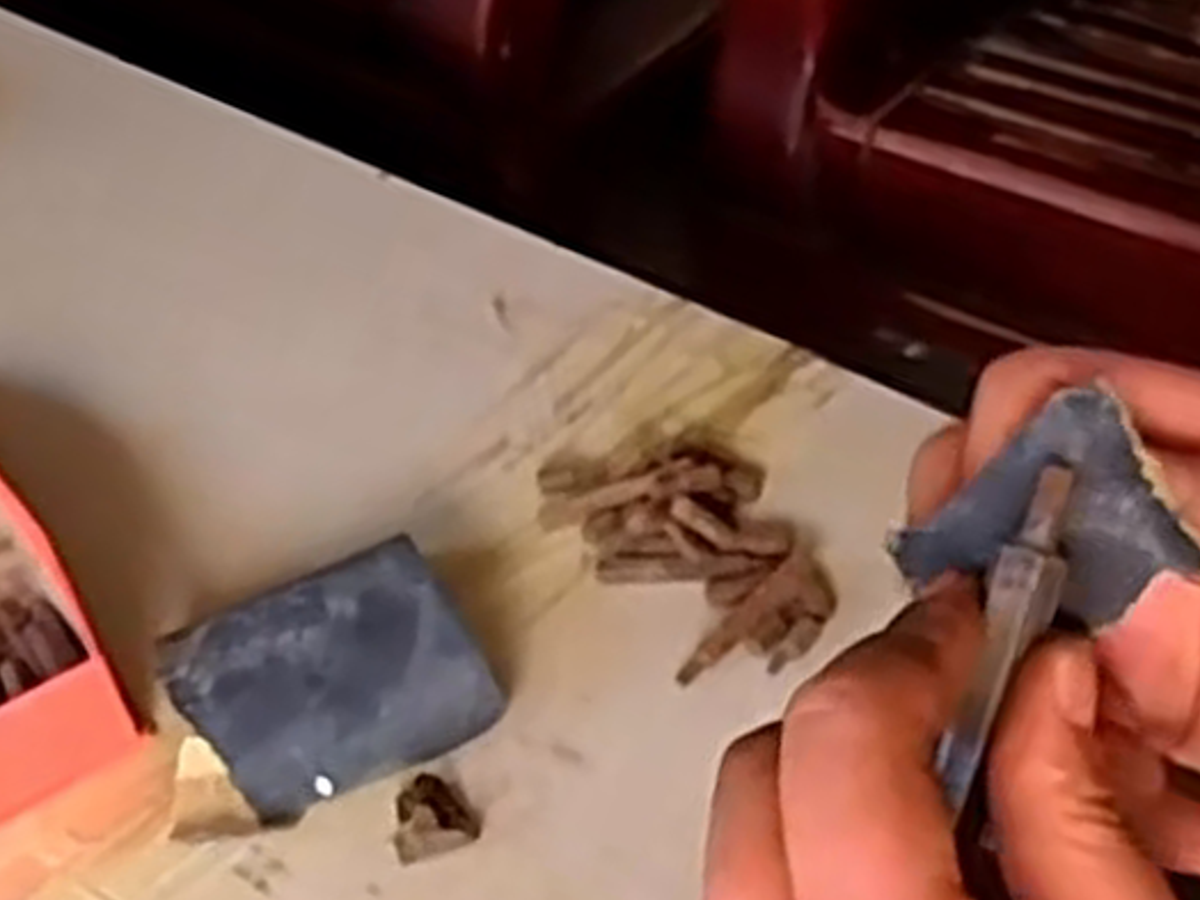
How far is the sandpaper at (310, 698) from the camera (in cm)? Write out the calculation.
Endpoints: (200, 740), (467, 621)
True span ≈ 11.3 cm
Apparent span = √((467 − 200)² + (740 − 621)²) = 292 px
Focal length ≈ 1710 px
Depth = focal length × true span ÷ apparent span = 1710 × 11.3 ÷ 292 = 66.2 cm
